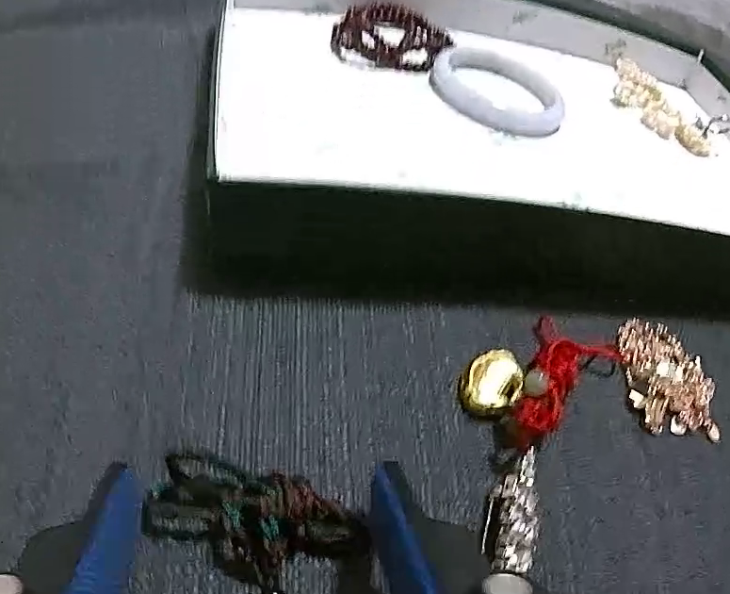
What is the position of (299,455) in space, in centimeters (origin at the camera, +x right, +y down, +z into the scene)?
(-1.5, 3.8, 13.6)

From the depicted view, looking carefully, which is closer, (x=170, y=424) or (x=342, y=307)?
(x=170, y=424)

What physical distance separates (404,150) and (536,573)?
0.526 ft

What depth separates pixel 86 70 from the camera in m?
0.233

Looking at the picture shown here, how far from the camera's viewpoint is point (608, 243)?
0.177 m

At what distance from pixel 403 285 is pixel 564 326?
55 millimetres

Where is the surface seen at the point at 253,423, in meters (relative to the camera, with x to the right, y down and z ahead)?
(-0.027, 0.031, 0.139)

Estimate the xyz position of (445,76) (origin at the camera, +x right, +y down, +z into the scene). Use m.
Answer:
(0.040, -0.102, 0.258)

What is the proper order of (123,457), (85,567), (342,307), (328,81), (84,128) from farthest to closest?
(328,81)
(84,128)
(342,307)
(123,457)
(85,567)

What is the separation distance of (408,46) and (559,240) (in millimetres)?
159

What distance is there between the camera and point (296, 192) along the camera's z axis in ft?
0.487

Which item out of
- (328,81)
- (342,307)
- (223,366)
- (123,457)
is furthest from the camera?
(328,81)

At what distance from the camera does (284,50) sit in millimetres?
266

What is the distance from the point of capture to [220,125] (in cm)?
18.1

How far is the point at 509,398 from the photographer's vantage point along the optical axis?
0.154 metres

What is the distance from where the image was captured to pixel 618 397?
170mm

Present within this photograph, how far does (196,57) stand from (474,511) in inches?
9.06

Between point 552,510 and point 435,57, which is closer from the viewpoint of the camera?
point 552,510

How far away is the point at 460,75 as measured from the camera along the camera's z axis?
0.281 metres

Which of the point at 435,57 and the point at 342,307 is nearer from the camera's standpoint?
the point at 342,307

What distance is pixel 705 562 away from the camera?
13.8 centimetres

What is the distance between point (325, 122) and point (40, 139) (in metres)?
0.114
